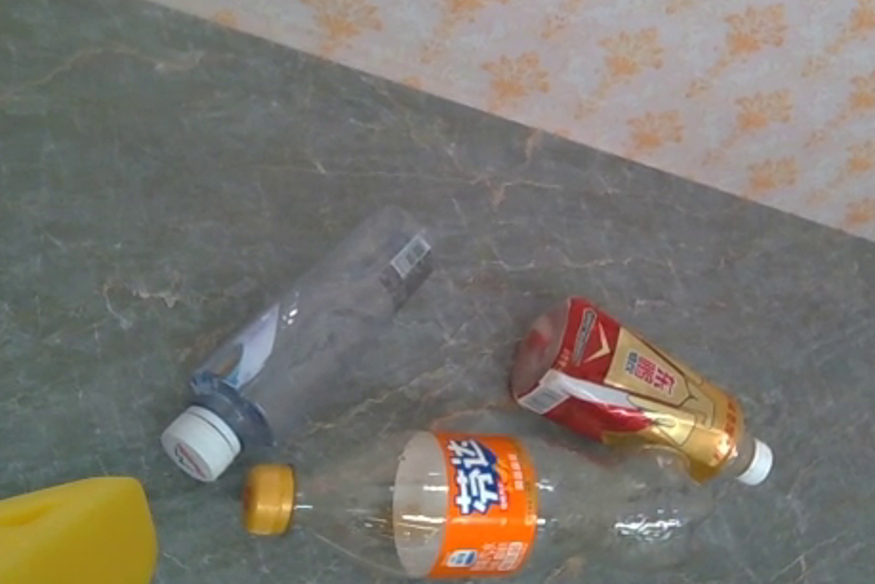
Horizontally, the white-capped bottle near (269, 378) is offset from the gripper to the left.
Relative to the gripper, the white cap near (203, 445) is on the left.
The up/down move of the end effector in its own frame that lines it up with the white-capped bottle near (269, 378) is 5.7 inches down.
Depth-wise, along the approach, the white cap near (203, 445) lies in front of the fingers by 7.4 inches.
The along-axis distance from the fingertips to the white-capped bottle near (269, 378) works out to 8.7 inches.
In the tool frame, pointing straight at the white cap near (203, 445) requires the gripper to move down.
